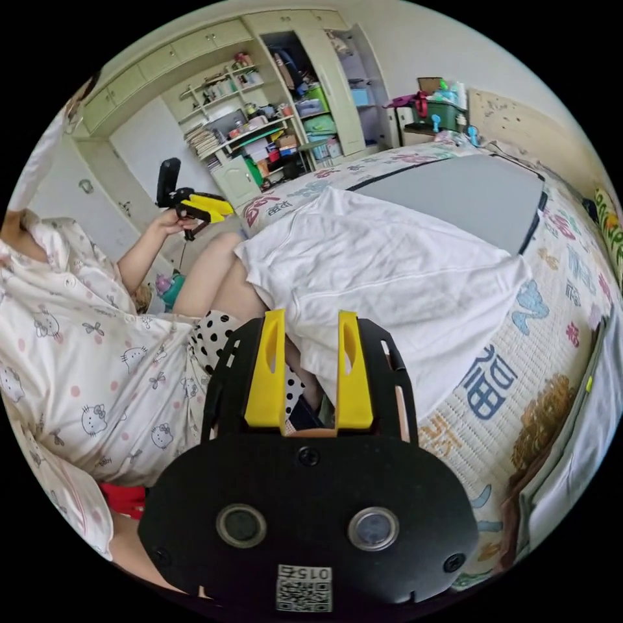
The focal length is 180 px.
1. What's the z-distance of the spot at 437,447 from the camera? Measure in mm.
About 193 millimetres from the camera.
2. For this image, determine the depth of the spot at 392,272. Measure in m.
I'd estimate 0.342 metres.
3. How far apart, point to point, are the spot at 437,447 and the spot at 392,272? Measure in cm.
Close to 32.0 centimetres.
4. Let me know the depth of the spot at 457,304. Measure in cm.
Depth: 26.3 centimetres.
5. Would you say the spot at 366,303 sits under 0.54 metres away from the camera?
Yes.
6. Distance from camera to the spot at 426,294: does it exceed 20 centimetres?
Yes.
